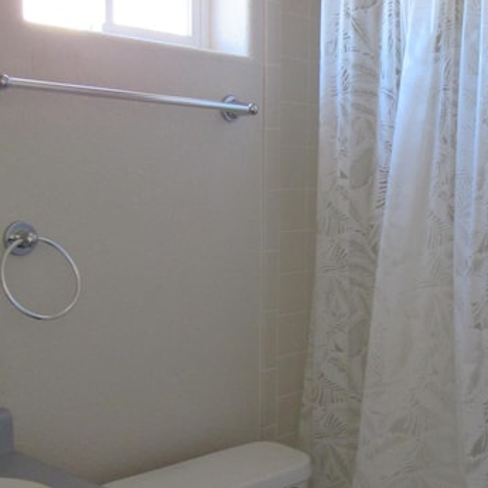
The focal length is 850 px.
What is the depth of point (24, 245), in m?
1.661
